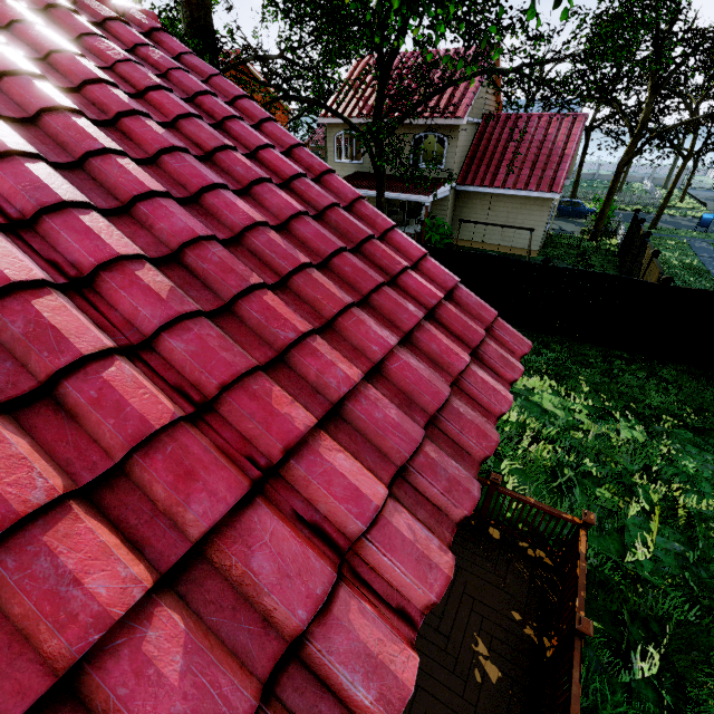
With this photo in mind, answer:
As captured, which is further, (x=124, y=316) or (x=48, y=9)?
(x=48, y=9)

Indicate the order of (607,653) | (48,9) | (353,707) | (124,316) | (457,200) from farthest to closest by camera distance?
(457,200) > (607,653) > (48,9) > (124,316) > (353,707)

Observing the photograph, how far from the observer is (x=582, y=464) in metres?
7.25

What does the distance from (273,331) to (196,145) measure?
2240mm

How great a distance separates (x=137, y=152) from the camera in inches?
112

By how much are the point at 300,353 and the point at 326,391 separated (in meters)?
0.30

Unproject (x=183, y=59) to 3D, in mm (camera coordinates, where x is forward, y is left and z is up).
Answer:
(4270, 2075, 3556)

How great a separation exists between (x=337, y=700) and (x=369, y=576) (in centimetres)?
47

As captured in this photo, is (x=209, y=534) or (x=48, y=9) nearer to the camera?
(x=209, y=534)

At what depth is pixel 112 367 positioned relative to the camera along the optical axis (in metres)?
1.71

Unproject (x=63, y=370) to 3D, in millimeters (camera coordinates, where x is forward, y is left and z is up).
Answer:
(1609, 1325, -63)

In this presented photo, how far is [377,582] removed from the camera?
69.7 inches

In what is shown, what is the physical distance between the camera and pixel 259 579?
148cm

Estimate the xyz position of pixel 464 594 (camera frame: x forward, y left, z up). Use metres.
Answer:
(4.55, -1.37, -3.02)

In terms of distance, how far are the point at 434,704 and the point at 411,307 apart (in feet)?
13.3

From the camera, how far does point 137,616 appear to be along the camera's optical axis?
1.25 metres

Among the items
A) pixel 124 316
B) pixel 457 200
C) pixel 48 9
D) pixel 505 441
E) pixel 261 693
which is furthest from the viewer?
pixel 457 200

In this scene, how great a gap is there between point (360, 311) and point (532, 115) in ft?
74.4

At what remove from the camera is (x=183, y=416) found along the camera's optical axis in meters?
1.76

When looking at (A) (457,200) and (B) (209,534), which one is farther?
(A) (457,200)

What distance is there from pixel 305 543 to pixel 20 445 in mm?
1215

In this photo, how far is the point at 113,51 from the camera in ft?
11.3

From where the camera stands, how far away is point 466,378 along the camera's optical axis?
303 cm
